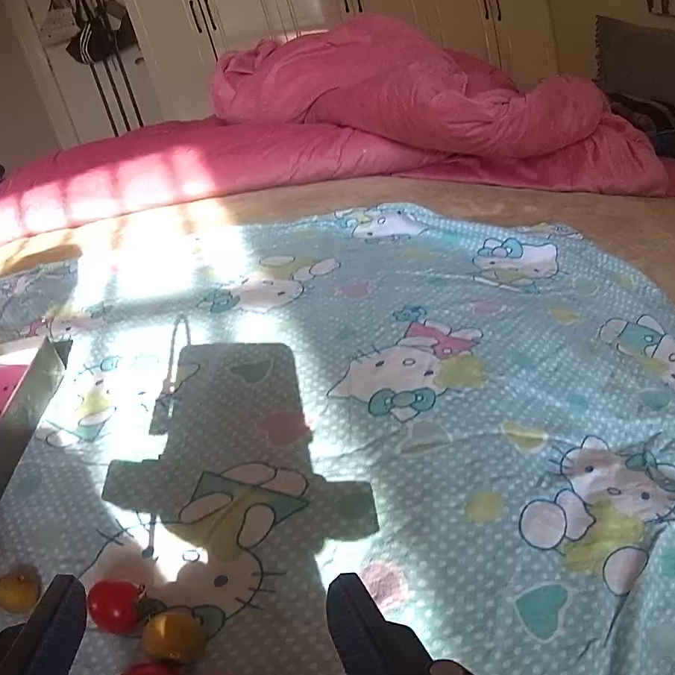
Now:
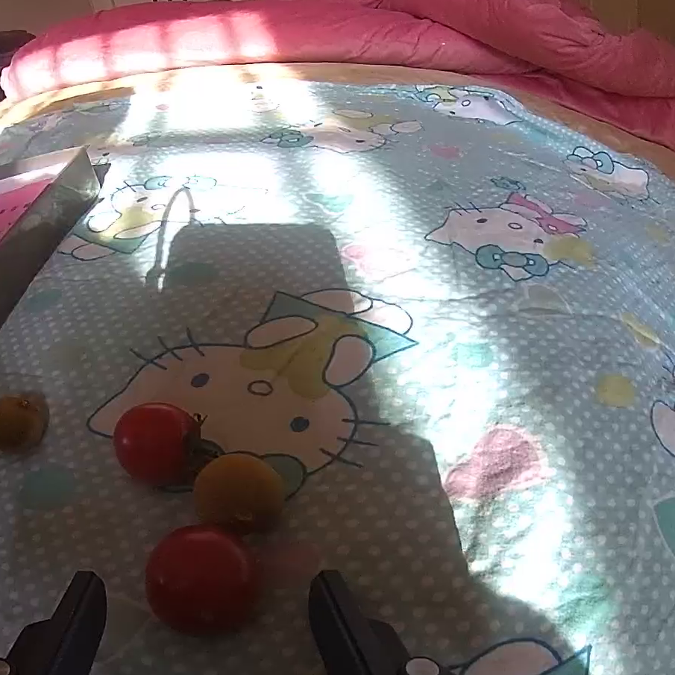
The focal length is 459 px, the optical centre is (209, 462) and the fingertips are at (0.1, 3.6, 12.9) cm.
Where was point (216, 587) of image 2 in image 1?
out of view
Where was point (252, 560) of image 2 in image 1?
out of view
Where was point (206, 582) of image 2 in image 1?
out of view
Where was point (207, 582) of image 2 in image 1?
out of view
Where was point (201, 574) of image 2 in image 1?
out of view
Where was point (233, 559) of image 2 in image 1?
out of view
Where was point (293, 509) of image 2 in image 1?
[214, 645]
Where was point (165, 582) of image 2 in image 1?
out of view
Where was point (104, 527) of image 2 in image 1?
[87, 665]
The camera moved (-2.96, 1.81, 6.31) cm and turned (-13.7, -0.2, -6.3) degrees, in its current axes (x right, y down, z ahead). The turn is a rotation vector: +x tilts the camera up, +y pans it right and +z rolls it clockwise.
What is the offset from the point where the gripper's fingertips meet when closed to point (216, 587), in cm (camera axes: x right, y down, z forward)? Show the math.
In image 1: out of view, so can't triangulate
Estimated depth ≈ 11.2 cm
Right of the camera = (x - centre x) · depth / focal length = (216 - 209) · 11.2 / 459 = 0.2 cm
Down from the camera = (y - centre y) · depth / focal length = (587 - 462) · 11.2 / 459 = 3.1 cm
Offset = (right, down, depth) - fingertips = (0.2, 3.1, 11.2) - (0.1, 3.6, 12.9) = (0.1, -0.5, -1.7) cm
Between the fingers? yes
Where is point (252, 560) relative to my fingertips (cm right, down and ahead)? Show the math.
In image 1: out of view, so can't triangulate
Estimated depth ≈ 11.7 cm
Right of the camera = (x - centre x) · depth / focal length = (252 - 209) · 11.7 / 459 = 1.1 cm
Down from the camera = (y - centre y) · depth / focal length = (560 - 462) · 11.7 / 459 = 2.5 cm
Offset = (right, down, depth) - fingertips = (1.1, 2.5, 11.7) - (0.1, 3.6, 12.9) = (1.0, -1.1, -1.2) cm
Between the fingers? maybe
